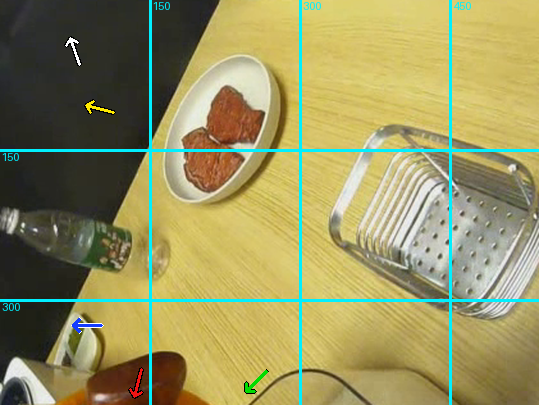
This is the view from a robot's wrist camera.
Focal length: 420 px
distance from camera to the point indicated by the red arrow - 0.09 meters
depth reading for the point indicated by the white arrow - 0.56 meters
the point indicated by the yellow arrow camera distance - 0.62 meters
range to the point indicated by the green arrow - 0.36 meters
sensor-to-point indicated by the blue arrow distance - 0.68 meters
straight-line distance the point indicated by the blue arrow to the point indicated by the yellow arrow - 0.47 meters
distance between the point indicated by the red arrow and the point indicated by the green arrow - 0.31 meters
